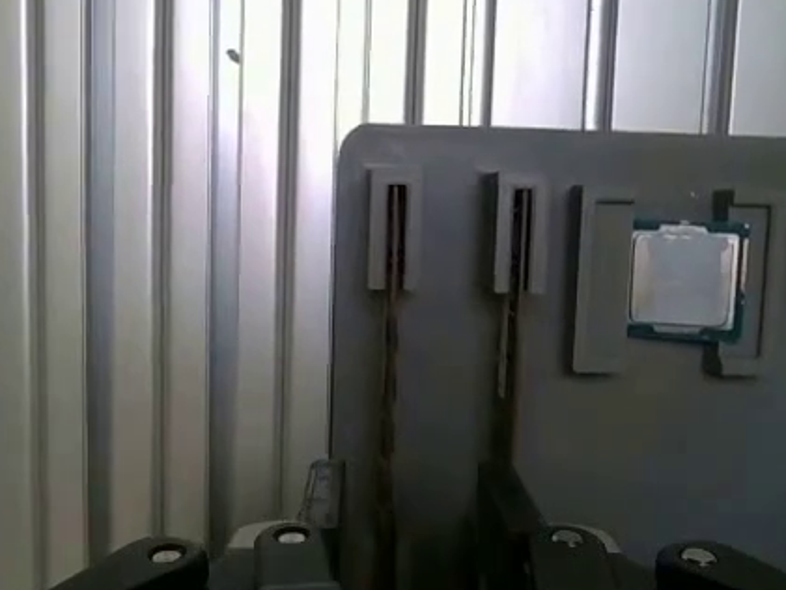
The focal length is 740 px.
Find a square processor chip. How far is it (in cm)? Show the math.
Location: (684, 264)
Edges: (685, 338), (689, 222)
Size in pixels = √((689 - 685)² + (338 - 222)²) = 116 px
True size ≈ 3.6 cm
Distance = focal length × true size / size in pixels = 740 × 3.6 / 116 = 23.0 cm
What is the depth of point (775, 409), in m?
0.240
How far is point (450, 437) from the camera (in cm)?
23.7
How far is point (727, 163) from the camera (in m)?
0.232
